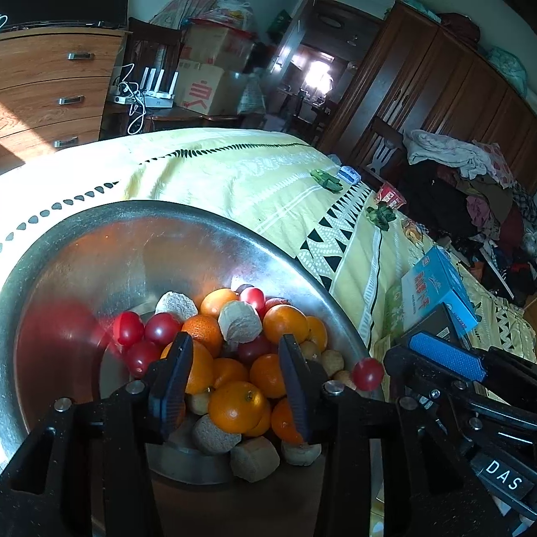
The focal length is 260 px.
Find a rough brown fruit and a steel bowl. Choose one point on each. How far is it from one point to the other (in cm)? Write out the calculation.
Rough brown fruit: at (239, 322), depth ≈ 18.8 cm
Steel bowl: at (156, 206), depth ≈ 20.3 cm
Offset in the image plane ≈ 11.7 cm
Depth offset = 20.3 − 18.8 = 1.5 cm
Total distance = √(offset in the image plane² + depth offset²) = √(11.7² + 1.5²) = 11.8 cm
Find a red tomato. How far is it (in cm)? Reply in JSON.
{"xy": [368, 374], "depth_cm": 15.1}
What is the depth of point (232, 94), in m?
1.381
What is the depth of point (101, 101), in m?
0.733
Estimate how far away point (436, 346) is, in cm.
11.3
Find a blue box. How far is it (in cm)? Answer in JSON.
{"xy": [437, 284], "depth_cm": 29.2}
